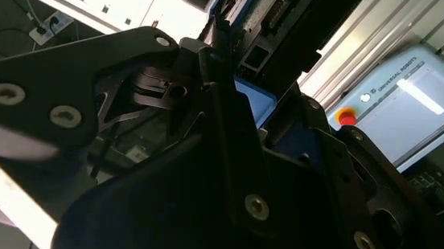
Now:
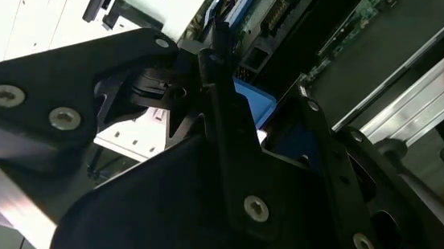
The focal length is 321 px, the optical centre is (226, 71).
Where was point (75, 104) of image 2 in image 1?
on the gripper
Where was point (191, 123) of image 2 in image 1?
on the gripper
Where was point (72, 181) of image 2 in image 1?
on the gripper
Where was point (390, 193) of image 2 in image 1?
on the gripper
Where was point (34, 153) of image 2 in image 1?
on the gripper
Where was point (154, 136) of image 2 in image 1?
hidden
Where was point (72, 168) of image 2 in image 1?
on the gripper
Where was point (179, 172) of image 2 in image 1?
on the gripper
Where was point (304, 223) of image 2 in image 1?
on the gripper
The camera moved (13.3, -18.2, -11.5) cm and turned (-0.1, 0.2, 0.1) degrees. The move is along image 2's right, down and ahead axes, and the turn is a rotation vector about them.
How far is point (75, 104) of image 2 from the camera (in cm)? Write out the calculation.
Match in image 1: it moves with the camera, so can't triangulate
Estimated depth ≈ 7.2 cm
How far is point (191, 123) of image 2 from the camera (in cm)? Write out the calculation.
Match in image 1: it moves with the camera, so can't triangulate
Estimated depth ≈ 9.9 cm
